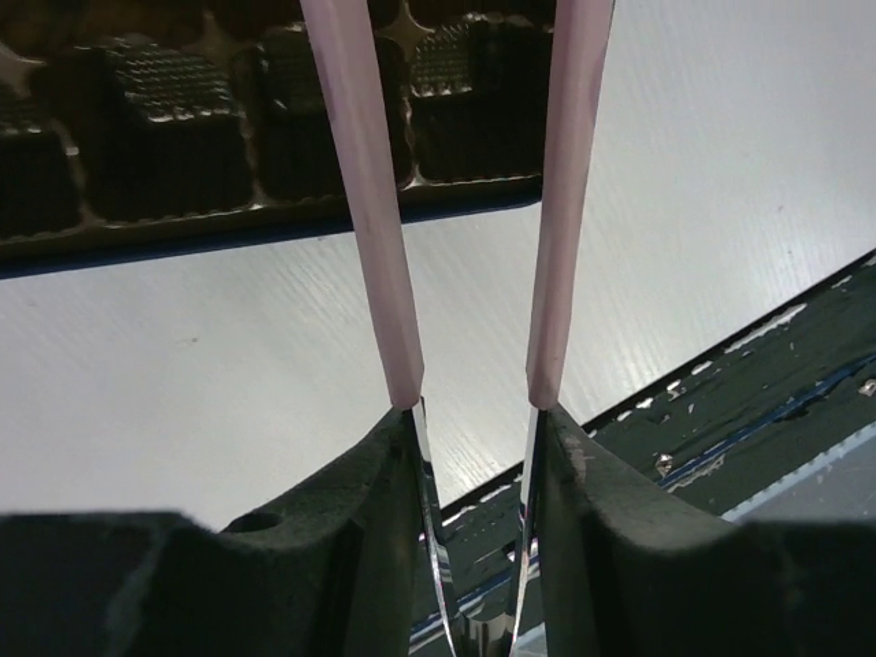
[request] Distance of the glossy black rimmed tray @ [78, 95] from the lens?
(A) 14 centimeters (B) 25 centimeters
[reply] (A)
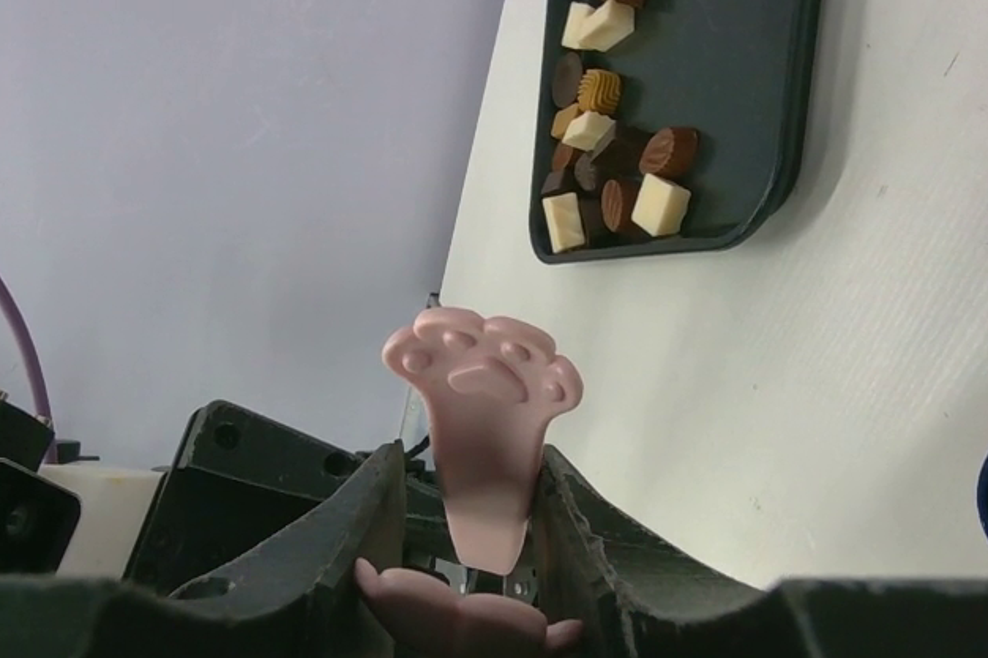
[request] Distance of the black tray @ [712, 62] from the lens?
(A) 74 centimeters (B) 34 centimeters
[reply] (B)
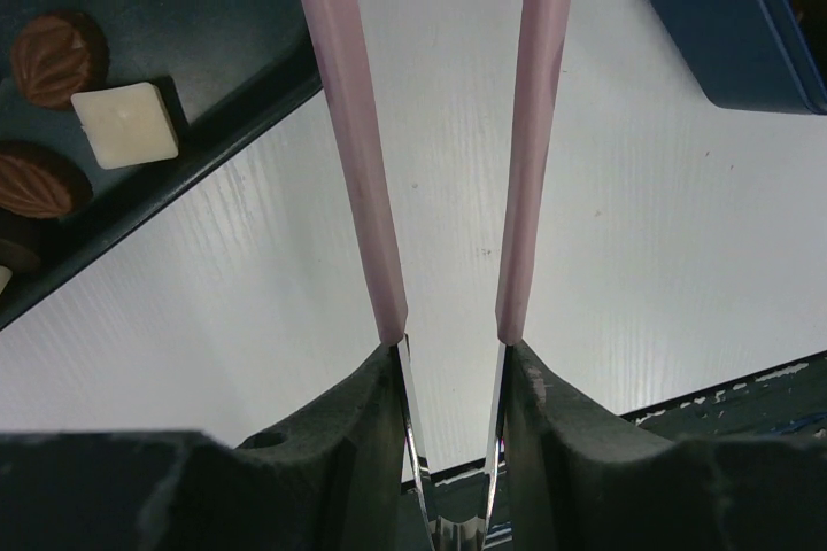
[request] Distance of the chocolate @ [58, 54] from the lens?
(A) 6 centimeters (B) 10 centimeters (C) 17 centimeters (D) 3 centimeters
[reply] (C)
